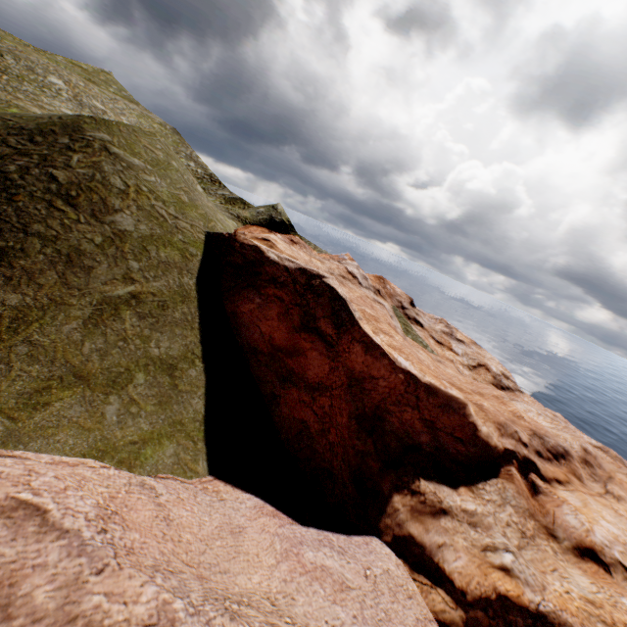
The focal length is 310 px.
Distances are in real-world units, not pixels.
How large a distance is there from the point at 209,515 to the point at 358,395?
32.0 feet

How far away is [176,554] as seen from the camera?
10.5 meters

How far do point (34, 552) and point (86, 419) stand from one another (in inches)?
211

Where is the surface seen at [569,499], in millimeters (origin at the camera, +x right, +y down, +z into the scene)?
(17761, 12871, 21734)

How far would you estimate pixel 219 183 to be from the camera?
5012 centimetres

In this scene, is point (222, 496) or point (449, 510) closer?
point (222, 496)

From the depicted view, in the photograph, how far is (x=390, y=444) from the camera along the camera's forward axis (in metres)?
18.8

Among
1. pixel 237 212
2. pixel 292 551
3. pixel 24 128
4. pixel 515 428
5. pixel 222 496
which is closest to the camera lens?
pixel 292 551

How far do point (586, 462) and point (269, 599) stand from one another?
28.8 m

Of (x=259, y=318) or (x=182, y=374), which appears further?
(x=259, y=318)

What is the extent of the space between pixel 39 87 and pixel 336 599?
180 feet

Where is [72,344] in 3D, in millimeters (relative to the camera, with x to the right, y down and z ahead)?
(-10603, 1360, 13820)

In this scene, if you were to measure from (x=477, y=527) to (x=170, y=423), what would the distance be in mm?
17348

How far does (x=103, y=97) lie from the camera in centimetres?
4544

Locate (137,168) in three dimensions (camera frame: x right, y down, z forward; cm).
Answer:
(-1145, -947, 2041)

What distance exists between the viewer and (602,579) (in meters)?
17.7

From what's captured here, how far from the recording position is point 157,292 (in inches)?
693

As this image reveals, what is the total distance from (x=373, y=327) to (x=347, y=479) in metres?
9.76

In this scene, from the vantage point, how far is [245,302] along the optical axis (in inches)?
812

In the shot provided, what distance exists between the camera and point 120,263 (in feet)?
55.2

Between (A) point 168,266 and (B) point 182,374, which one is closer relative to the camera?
(B) point 182,374

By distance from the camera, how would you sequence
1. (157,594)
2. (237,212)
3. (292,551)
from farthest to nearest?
(237,212) > (292,551) > (157,594)

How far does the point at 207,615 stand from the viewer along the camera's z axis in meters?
8.42
